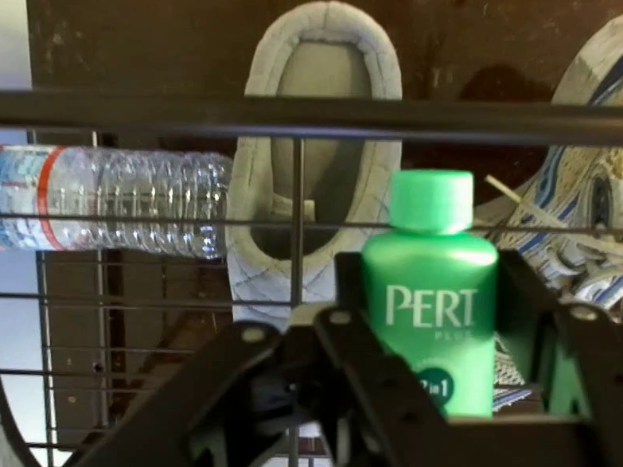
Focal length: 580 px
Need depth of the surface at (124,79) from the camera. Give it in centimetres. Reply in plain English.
50.6cm.
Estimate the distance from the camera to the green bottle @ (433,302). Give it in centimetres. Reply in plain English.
The depth is 15.2cm.
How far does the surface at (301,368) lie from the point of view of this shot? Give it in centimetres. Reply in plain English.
It's about 11.8cm away.
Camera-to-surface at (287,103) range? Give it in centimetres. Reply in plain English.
19.7cm.
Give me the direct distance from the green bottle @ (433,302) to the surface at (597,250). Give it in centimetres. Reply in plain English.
approx 16.3cm
